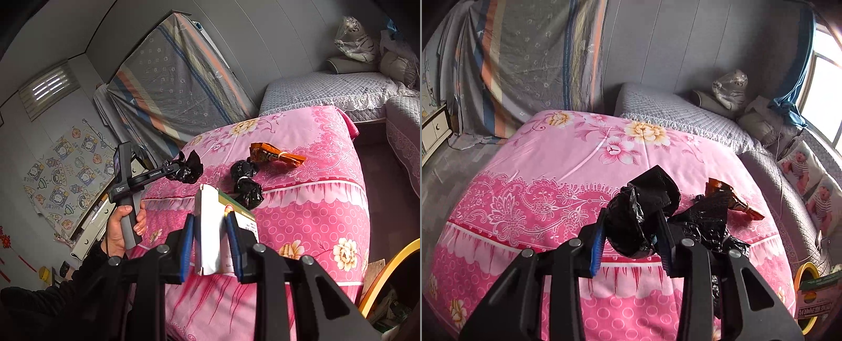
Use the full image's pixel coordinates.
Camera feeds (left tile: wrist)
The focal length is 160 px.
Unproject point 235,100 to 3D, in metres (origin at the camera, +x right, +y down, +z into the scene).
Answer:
(0.242, -0.735, 1.387)

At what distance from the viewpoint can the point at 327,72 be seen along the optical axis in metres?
1.038

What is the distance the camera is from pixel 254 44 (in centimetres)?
125.2

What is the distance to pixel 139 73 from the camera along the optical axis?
1430 mm

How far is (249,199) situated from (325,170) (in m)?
0.172

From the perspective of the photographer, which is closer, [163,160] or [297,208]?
[297,208]

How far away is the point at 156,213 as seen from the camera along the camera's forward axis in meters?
0.495

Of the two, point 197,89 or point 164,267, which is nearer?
point 164,267

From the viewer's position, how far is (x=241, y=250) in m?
0.078

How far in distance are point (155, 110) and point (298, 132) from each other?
1772 millimetres

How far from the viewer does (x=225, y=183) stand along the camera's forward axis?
0.423 m

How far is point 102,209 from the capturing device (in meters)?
1.972

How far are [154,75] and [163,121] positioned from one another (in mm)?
599

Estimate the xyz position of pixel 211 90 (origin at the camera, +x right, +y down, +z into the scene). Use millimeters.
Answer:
(19, -828, 1368)

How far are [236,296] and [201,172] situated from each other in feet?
0.868

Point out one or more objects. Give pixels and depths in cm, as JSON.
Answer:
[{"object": "stiff carton", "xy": [210, 230], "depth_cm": 10.7}]

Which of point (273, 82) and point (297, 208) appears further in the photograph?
point (273, 82)

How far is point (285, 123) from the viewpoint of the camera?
46.9 centimetres
